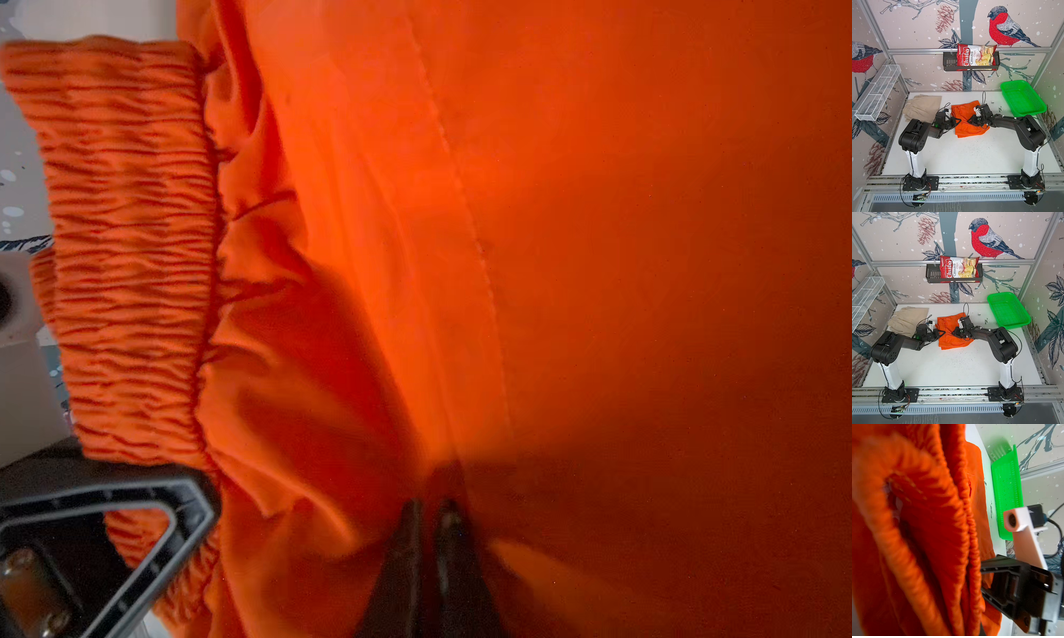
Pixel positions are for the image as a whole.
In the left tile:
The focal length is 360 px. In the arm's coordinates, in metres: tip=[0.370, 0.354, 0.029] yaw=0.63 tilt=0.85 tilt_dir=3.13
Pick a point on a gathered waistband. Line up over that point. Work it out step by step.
Gathered waistband: pixel (131, 248)
Where the gripper would land: (425, 518)
Gap right in the picture ≈ -0.057 m
Gap up in the picture ≈ 0.066 m
Picture right, in the arm's axes = (cos(yaw), sin(yaw)) = (cos(0.63), sin(0.63)) = (0.808, 0.589)
Picture up, in the arm's axes = (-sin(yaw), cos(yaw)) = (-0.589, 0.808)
Move = gap right * picture right + gap up * picture up = -0.057 * (0.808, 0.589) + 0.066 * (-0.589, 0.808) = (-0.085, 0.020) m
Target = tip + move = (0.370, 0.354) + (-0.085, 0.020) = (0.285, 0.374) m
Length of the move = sqrt((-0.085)^2 + 0.020^2) = 0.087 m
Already lined up (within 0.02 m)? 0.087 >= 0.02, so no
